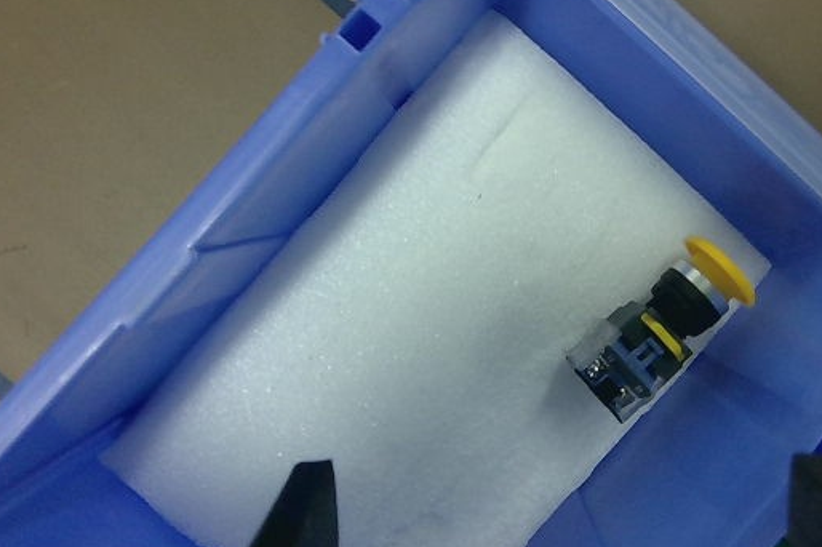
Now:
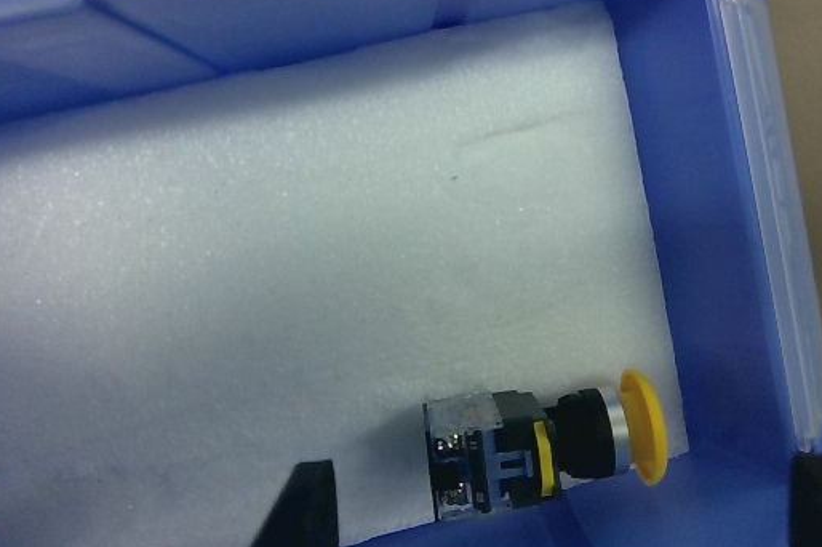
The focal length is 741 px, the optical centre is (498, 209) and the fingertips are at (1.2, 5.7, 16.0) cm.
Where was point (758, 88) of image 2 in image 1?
out of view
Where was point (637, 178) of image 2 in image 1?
[599, 107]
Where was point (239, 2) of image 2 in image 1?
[274, 189]
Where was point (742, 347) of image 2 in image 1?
[751, 172]
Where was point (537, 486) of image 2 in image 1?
[671, 357]
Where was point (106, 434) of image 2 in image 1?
[377, 510]
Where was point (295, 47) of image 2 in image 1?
[320, 187]
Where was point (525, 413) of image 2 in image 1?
[631, 315]
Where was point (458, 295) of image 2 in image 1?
[537, 270]
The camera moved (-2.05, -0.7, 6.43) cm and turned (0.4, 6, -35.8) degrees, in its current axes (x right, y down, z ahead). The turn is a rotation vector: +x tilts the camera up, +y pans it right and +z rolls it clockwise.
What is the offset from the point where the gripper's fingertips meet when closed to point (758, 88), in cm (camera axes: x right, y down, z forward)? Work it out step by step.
Match in image 1: out of view, so can't triangulate
Estimated depth ≈ 23.8 cm
Right of the camera = (x - centre x) * depth / focal length = (758 - 498) * 23.8 / 741 = 8.4 cm
Down from the camera = (y - centre y) * depth / focal length = (88 - 209) * 23.8 / 741 = -3.9 cm
Offset = (right, down, depth) - fingertips = (8.4, -3.9, 23.8) - (1.2, 5.7, 16.0) = (7.2, -9.6, 7.8) cm
If I closed now, would that point be between the fingertips? no
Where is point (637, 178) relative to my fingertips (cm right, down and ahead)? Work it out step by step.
Match in image 1: (599, 107)
Lens distortion: small
Without the rotation = (599, 107) rotated by (-0.4, -6, 35.8) degrees = (564, 167)
Disparity in x = 564 - 637 = -73 px
Pixels from centre = 564 - 498 = 66 px
Depth = (focal length * move right - pixels from centre * move ahead) / disparity = (741 * (-2.05) - 66 * 6.43) / (-73) = (-1519.05 - 424.38) / (-73) = -1943.43 / (-73) = 26.6 cm
Right of the camera = (x - centre x) * depth / focal length = (637 - 498) * 26.6 / 741 = 5.0 cm
Down from the camera = (y - centre y) * depth / focal length = (178 - 209) * 26.6 / 741 = -1.1 cm
Offset = (right, down, depth) - fingertips = (5.0, -1.1, 26.6) - (1.2, 5.7, 16.0) = (3.8, -6.8, 10.6) cm
If I closed now, would that point be between the fingertips? no
